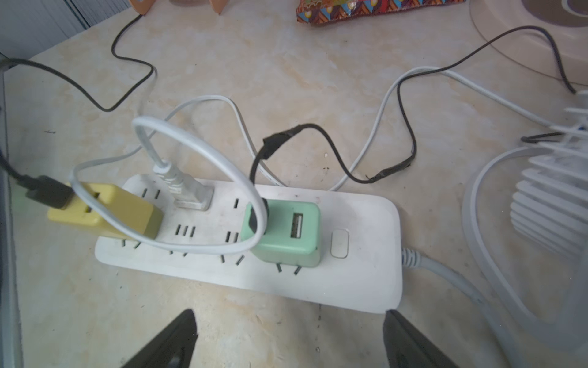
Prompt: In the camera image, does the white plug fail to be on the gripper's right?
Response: Yes.

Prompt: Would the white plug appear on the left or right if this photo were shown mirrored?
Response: Right.

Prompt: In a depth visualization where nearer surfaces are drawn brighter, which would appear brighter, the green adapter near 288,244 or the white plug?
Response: The green adapter.

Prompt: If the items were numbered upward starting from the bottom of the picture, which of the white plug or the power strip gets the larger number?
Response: The white plug.

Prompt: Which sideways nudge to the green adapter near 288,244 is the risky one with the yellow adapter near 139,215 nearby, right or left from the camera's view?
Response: Left.

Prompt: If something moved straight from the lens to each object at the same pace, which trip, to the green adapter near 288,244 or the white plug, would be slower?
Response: The white plug.

